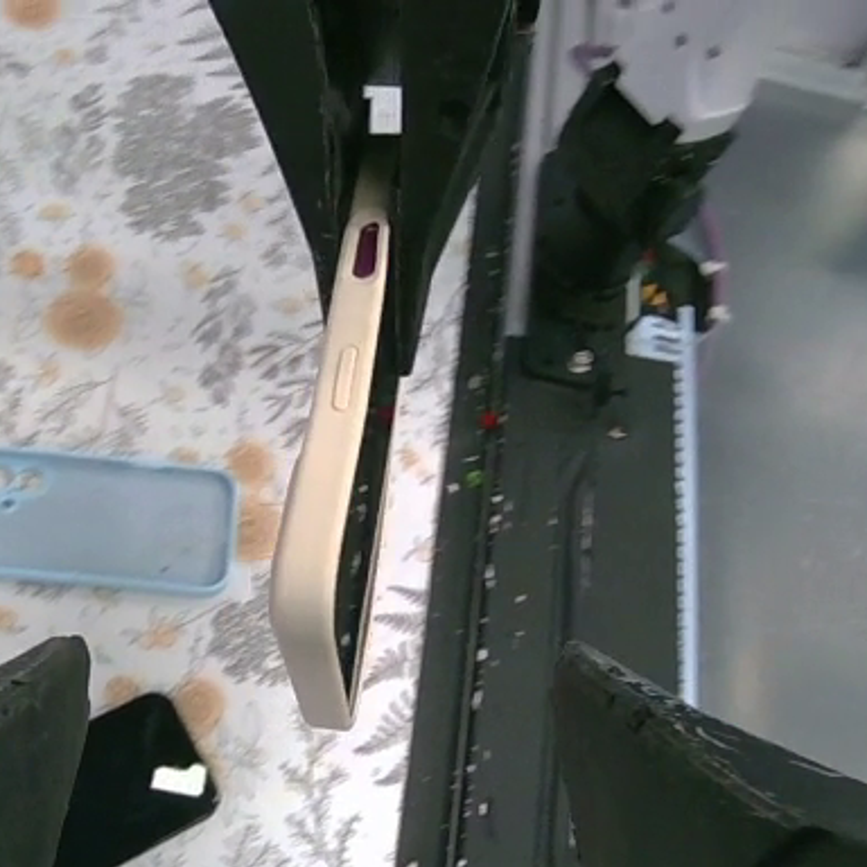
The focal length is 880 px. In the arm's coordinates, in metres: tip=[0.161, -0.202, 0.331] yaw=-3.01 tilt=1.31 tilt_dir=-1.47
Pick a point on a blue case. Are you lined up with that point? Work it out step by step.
Blue case: pixel (44, 518)
Where the gripper would land if it went straight down: (235, 858)
Error right in the image ≈ -0.116 m
Error up in the image ≈ 0.176 m
Image right, in the arm's axes = (cos(yaw), sin(yaw)) = (cos(-3.01), sin(-3.01)) = (-0.991, -0.131)
Image up, in the arm's axes = (-sin(yaw), cos(yaw)) = (0.131, -0.991)
Move = error right · image right + error up · image up = -0.116 · (-0.991, -0.131) + 0.176 · (0.131, -0.991) = (0.138, -0.159) m
New position = tip + move = (0.161, -0.202) + (0.138, -0.159) = (0.299, -0.361) m
Distance to move = √(0.138² + (-0.159)²) = 0.211 m
Lined up (within 0.02 m)? 0.211 ≥ 0.02, so no
